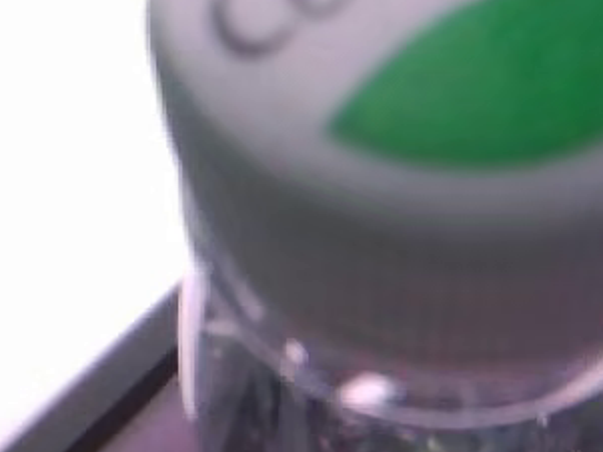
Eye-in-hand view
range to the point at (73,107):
15.4 in.
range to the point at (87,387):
11.1 in.
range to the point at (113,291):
11.9 in.
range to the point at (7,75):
16.8 in.
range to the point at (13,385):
11.4 in.
